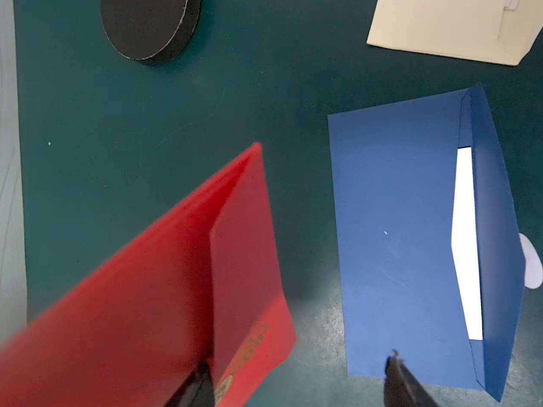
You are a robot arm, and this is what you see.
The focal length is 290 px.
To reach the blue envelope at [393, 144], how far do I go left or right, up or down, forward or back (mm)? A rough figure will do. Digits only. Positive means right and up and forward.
(81, 31, 173)
